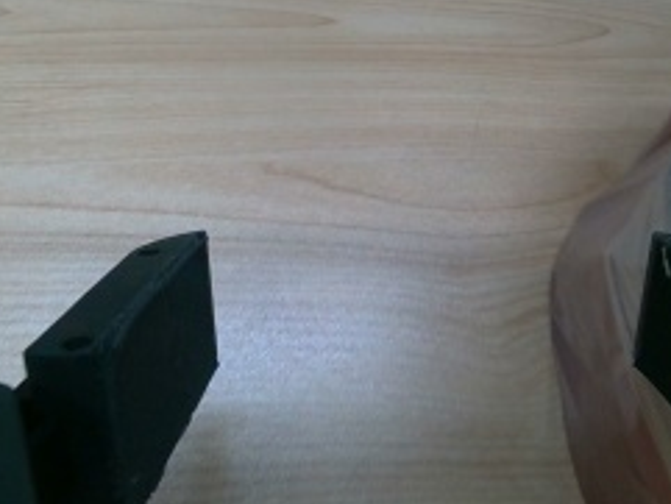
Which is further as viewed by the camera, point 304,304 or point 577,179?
point 577,179

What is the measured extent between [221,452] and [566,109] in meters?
0.139

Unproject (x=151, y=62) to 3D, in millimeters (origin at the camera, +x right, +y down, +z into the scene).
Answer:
(-50, -52, 166)

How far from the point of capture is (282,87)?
0.168 metres

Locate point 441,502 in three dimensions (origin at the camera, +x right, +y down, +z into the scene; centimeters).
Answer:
(2.1, 5.0, 12.1)

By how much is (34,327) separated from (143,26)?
9.2 centimetres

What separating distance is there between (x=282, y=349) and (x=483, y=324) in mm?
47

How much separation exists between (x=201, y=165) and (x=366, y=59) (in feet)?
0.203

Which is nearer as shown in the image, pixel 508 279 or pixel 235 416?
pixel 235 416

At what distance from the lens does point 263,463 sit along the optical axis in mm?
120

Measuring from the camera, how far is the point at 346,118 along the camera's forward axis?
167mm

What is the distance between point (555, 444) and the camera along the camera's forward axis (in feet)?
0.417

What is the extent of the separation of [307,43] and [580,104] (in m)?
0.086

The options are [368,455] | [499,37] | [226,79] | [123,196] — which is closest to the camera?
[368,455]

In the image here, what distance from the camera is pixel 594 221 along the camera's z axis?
0.153 metres

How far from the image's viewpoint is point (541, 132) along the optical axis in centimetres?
17.5

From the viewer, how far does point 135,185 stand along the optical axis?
14.6 centimetres

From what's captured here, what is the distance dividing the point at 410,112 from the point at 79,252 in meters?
0.094

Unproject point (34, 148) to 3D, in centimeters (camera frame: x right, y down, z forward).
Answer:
(-7.2, -2.5, 14.7)

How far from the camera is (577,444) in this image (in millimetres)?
123

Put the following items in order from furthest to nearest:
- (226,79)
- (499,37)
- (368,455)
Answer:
1. (499,37)
2. (226,79)
3. (368,455)

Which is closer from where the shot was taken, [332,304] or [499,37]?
[332,304]

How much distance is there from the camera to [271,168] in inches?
6.08
